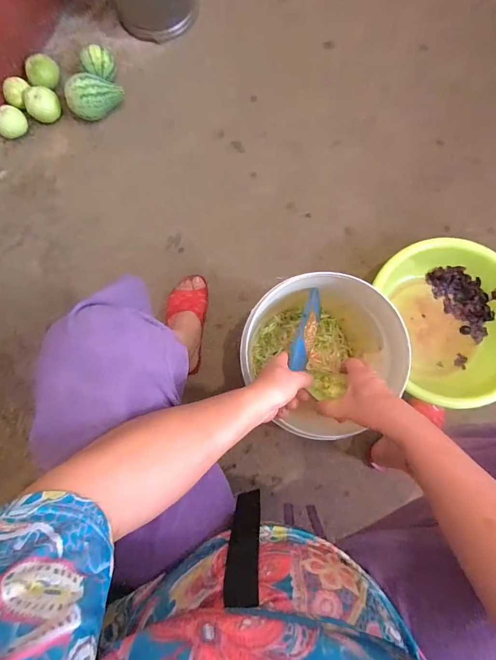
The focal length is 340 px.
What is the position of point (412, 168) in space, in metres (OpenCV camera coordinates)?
(0.394, -0.387, 0.811)

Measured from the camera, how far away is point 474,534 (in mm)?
293

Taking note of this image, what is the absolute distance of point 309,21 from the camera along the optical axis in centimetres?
87.2

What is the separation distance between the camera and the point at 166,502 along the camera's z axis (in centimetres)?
29.8

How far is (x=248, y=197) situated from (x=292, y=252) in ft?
0.543

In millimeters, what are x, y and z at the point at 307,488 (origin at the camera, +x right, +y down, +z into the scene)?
(129, 342, 730)

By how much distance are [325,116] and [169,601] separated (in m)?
0.930

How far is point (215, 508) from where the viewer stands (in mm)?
395

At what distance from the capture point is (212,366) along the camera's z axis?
763mm

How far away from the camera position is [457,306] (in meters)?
0.781

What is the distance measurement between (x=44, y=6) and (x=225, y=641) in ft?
3.966

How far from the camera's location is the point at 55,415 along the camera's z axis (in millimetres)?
313

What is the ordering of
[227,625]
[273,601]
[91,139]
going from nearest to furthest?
[227,625] < [273,601] < [91,139]

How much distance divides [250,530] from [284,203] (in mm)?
691

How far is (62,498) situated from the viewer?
0.235 meters

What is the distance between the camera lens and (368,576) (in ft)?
1.201

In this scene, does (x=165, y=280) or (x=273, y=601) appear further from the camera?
(x=165, y=280)

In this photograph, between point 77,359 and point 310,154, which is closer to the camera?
point 77,359

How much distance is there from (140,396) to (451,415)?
2.402ft

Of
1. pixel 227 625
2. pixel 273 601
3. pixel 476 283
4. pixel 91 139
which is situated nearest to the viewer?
pixel 227 625

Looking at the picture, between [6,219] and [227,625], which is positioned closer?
[227,625]

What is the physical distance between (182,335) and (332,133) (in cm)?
59.2

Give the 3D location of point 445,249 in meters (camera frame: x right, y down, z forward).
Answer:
(0.444, -0.181, 0.759)
